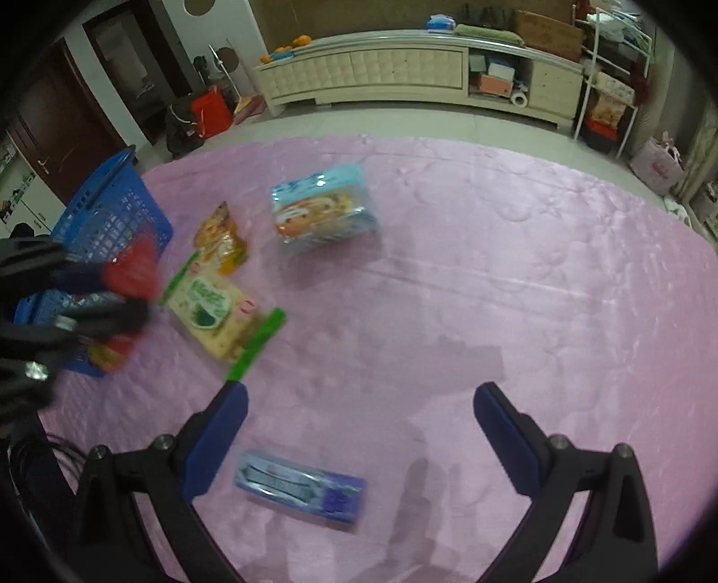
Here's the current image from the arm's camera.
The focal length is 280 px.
more distant: the surface at [500, 453] or the surface at [417, 359]: The surface at [417, 359]
estimated 3D distance, the surface at [549, 166] to the surface at [376, 497]: 347 mm
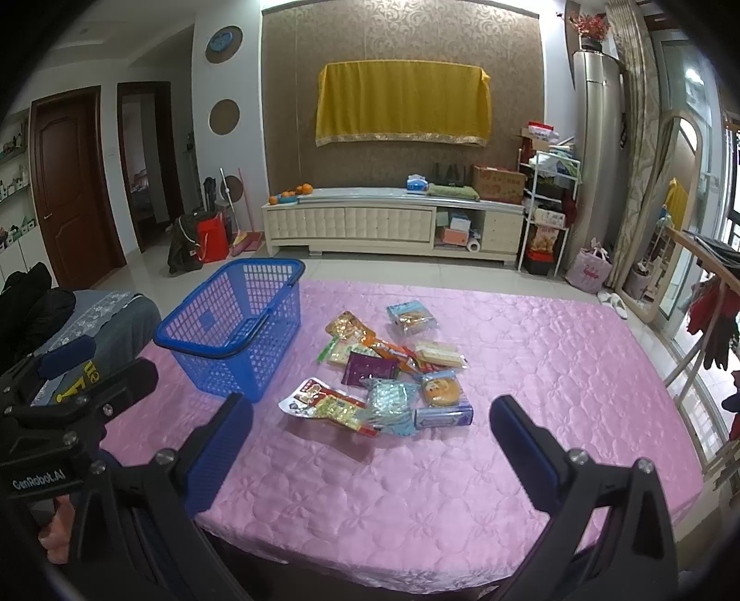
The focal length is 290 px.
more distant: the surface at [496, 414] or the surface at [420, 107]: The surface at [420, 107]
estimated 3D distance, the surface at [251, 544] to the surface at [420, 107]: 2000 mm
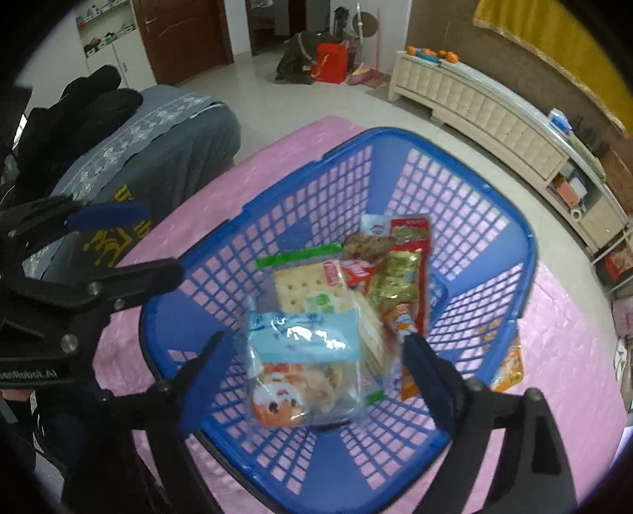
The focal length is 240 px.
more distant: the surface at [136, 390] or the surface at [146, 109]: The surface at [146, 109]
estimated 3D distance, the surface at [504, 219] to the surface at [146, 109]: 885 mm
